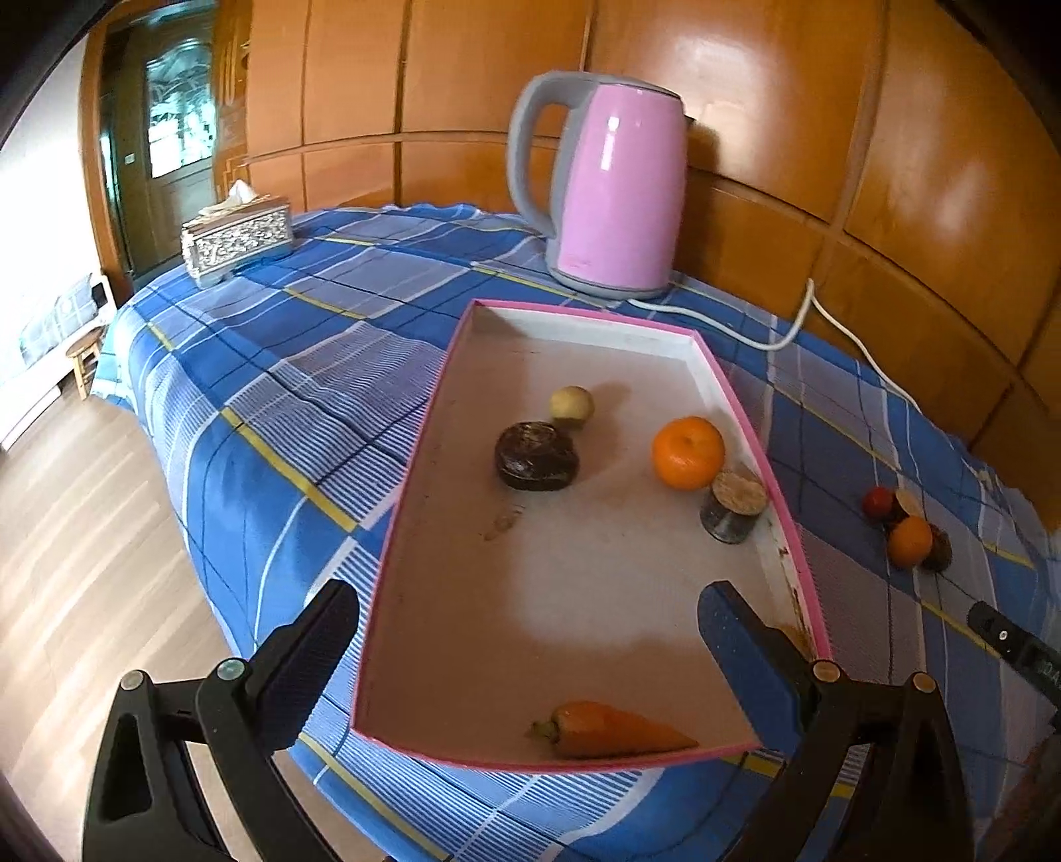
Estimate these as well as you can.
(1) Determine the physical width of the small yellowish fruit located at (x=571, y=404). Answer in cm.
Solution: roughly 2.8 cm
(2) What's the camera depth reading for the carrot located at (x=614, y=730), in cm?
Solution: roughly 11.8 cm
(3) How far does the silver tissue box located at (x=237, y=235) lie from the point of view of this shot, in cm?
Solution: roughly 40.7 cm
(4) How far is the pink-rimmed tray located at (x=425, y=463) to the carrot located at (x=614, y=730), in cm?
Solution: roughly 15.1 cm
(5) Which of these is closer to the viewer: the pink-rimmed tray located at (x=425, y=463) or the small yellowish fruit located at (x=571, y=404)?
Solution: the pink-rimmed tray
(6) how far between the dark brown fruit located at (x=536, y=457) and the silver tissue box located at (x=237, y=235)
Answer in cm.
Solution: roughly 56.9 cm
